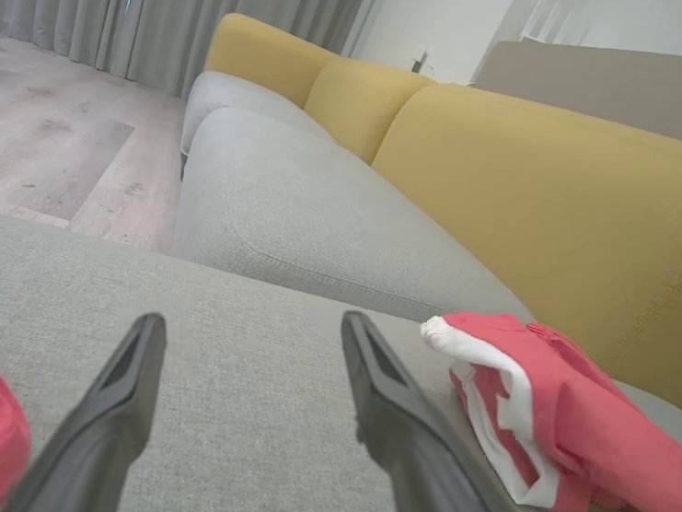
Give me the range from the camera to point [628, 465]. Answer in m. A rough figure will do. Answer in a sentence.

The distance between the lens and point [628, 465] is 0.24 m.

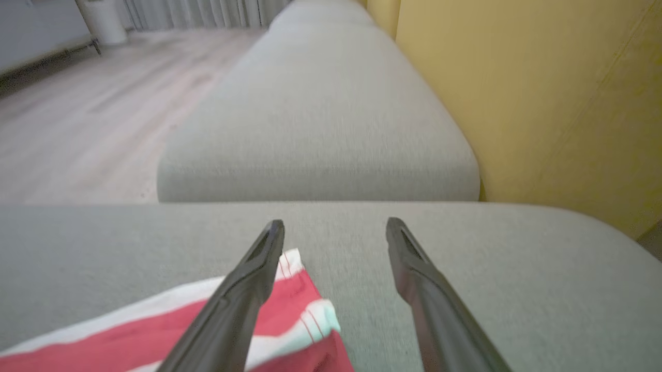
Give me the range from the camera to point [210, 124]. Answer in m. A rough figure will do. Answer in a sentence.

The distance between the lens and point [210, 124] is 0.44 m.

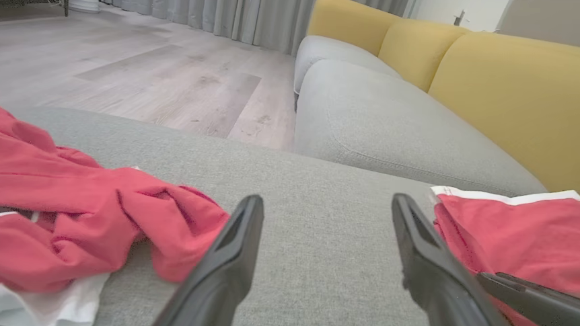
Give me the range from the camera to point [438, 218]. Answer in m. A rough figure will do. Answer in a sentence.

The distance between the lens and point [438, 218] is 0.28 m.

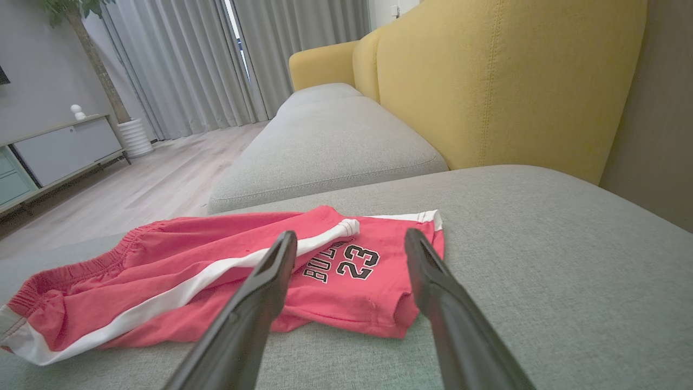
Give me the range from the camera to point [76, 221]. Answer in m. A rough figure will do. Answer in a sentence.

The distance between the lens and point [76, 221] is 1.52 m.

